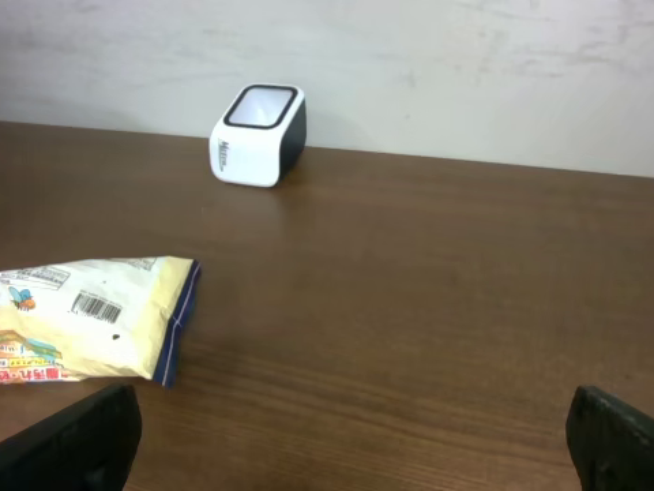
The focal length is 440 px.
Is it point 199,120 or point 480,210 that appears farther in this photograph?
point 199,120

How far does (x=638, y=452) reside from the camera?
0.07 metres

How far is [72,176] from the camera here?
1.893 ft

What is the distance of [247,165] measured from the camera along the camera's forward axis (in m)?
0.52

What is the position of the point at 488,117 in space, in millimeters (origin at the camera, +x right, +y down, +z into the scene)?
(206, -163, 551)

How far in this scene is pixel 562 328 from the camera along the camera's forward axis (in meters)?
0.32

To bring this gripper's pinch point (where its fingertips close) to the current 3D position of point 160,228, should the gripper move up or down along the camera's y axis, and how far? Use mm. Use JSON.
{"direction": "up", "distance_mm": 52}

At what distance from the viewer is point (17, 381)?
284 millimetres

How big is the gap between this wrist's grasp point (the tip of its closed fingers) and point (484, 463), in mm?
189

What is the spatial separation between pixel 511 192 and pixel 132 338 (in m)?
0.42

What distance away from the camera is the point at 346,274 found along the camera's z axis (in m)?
0.39

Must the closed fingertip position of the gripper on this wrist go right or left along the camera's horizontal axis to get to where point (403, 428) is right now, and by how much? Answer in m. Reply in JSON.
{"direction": "right", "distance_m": 0.041}

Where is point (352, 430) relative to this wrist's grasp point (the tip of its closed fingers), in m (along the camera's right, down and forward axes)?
(0.010, 0.075, 0.167)

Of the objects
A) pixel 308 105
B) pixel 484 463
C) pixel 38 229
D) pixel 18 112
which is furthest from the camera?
pixel 18 112

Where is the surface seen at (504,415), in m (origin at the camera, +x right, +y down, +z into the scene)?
(0.109, 0.104, 0.265)

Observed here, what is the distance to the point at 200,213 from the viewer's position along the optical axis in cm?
48.8

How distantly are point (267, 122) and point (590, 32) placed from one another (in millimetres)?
377

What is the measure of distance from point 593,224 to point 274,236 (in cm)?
32.9

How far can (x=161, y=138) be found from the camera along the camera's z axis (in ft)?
2.24

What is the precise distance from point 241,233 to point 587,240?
34.2 centimetres

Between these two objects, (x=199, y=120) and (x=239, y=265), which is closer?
(x=239, y=265)

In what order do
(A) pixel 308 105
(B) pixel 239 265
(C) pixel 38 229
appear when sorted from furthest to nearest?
(A) pixel 308 105
(C) pixel 38 229
(B) pixel 239 265

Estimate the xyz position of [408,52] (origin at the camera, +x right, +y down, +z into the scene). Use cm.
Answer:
(10.1, -23.8, 53.9)

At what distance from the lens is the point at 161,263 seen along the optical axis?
323mm

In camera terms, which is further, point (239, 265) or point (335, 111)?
point (335, 111)

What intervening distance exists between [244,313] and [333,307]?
0.229 feet

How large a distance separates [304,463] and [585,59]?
1.688 feet
